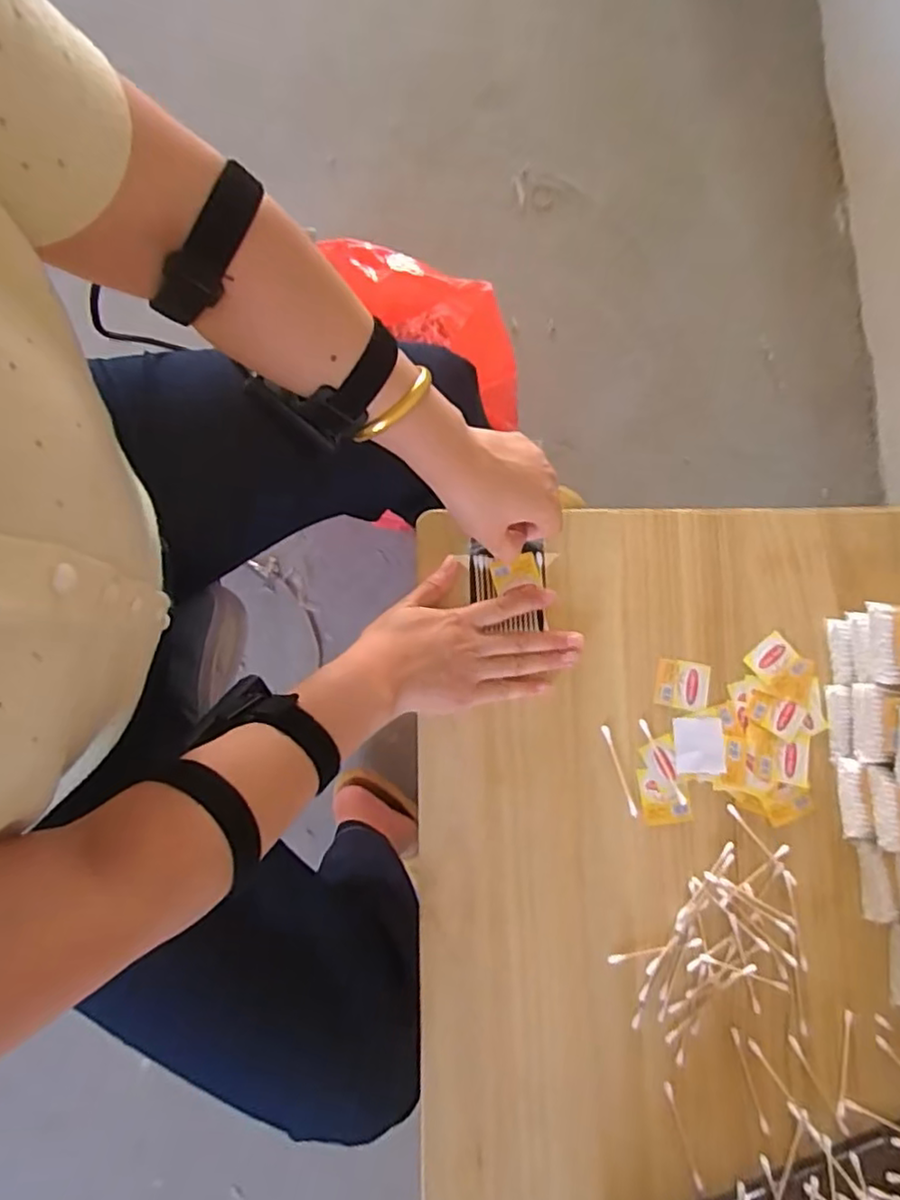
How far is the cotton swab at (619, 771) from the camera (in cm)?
51.3
